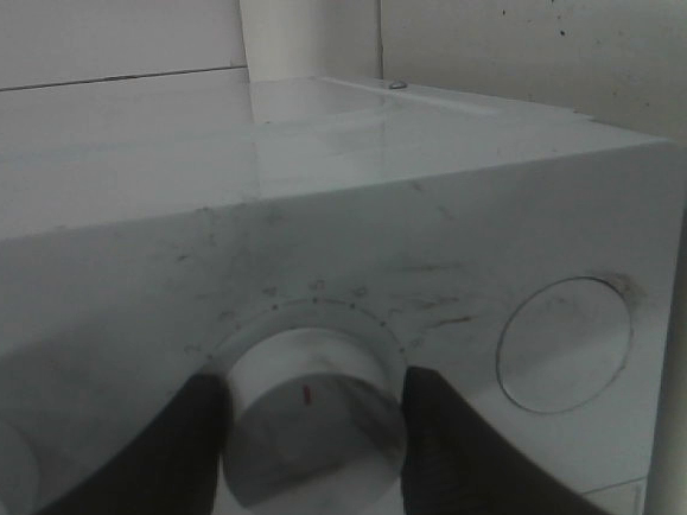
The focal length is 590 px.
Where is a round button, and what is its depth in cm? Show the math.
Pixel: (563, 344)
Edges: (505, 396), (623, 294)
Apparent size = √((623 - 505)² + (396 - 294)²) = 156 px
Actual size ≈ 3.6 cm
Depth = focal length × actual size / apparent size = 590 × 3.6 / 156 = 13.6 cm
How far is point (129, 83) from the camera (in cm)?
79.9
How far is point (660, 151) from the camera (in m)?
0.131
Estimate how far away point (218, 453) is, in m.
0.113
